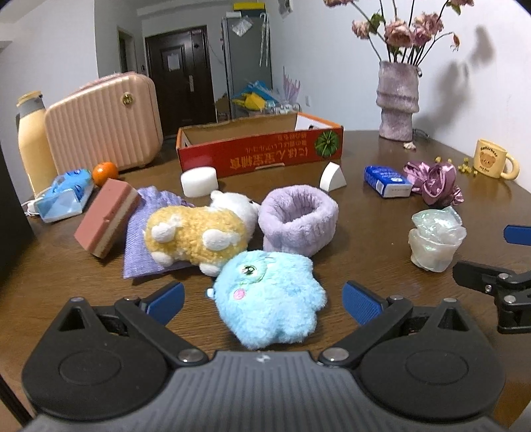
If a tracker's offset is estimated x minus true x (rightward positive), and it put the estimate on the pink sponge when the truth was the yellow plush, is the offset positive or negative?
Answer:
negative
Sliding the yellow plush straight sideways in the image until it meets the pink sponge, which direction would it travel: right or left?
Answer:
left
If you ran a tape measure from the lens to each object, which of the white foam cylinder @ x=199, y=180 or the yellow plush would give the smaller reading?
Answer:
the yellow plush
Making a collage where they overlap and the real depth order is kept, which of the white foam cylinder @ x=199, y=180 or the yellow plush goes in front?
Answer:
the yellow plush
